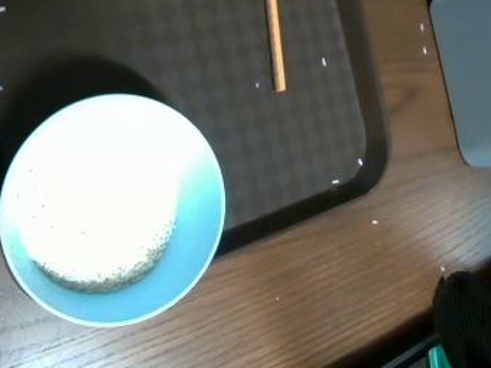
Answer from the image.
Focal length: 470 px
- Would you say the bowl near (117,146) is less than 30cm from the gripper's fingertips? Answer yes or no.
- yes
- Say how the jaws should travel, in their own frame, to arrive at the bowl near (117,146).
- left by 5.9cm, then down by 5.7cm, then forward by 17.2cm
